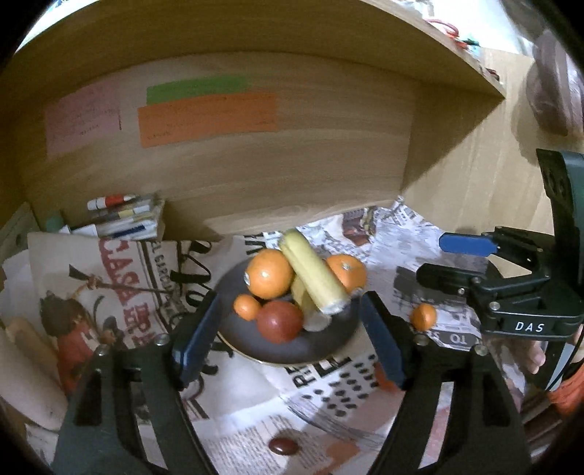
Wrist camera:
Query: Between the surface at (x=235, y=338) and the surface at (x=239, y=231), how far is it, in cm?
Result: 20.6 centimeters
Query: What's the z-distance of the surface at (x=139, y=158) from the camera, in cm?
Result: 25.7 centimeters
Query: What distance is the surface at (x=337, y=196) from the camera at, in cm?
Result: 44.0 centimeters
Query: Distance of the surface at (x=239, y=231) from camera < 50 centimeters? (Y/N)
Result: Y
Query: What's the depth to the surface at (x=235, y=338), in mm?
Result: 229 millimeters
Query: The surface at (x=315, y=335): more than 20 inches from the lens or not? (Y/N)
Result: N
